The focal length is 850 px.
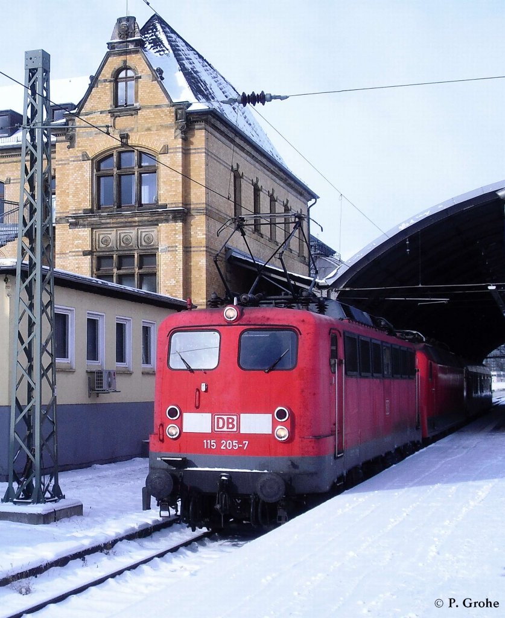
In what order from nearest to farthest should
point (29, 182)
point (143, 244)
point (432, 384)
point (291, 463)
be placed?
point (291, 463), point (29, 182), point (432, 384), point (143, 244)

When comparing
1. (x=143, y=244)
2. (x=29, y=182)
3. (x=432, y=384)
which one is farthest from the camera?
(x=143, y=244)

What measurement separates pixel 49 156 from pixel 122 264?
16.7 m

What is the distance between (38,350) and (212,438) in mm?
2865

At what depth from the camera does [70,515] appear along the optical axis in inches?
467

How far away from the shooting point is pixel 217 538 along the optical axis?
11.3 m

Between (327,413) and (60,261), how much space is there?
20.3m

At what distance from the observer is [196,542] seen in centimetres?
1093

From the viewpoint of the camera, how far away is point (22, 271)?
15992mm

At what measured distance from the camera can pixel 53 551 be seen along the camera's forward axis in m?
9.53

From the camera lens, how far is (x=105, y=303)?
19.5m

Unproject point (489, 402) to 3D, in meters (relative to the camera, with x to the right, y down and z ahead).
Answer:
(13.27, 5.22, 47.56)

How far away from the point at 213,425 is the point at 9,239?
59.6 ft

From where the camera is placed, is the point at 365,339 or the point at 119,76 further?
the point at 119,76

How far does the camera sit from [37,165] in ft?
39.8

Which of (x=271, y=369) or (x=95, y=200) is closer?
(x=271, y=369)

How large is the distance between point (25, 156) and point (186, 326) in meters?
3.39

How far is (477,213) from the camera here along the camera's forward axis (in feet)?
82.8

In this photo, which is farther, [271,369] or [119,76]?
[119,76]

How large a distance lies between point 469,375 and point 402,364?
19110 millimetres

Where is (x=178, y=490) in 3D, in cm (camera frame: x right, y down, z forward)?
(-92, 227, 1065)

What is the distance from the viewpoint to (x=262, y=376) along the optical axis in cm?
1070

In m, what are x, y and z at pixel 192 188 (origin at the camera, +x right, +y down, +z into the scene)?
(-1.96, -3.96, 27.95)
